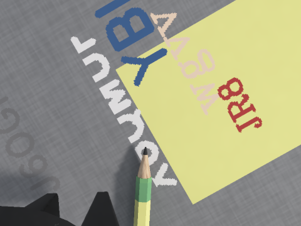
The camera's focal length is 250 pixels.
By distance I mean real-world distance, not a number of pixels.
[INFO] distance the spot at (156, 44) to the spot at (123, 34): 2.1cm
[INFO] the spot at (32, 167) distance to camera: 15.3cm
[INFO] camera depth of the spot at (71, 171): 15.3cm
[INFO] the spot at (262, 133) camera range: 15.3cm
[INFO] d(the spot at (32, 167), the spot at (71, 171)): 2.4cm
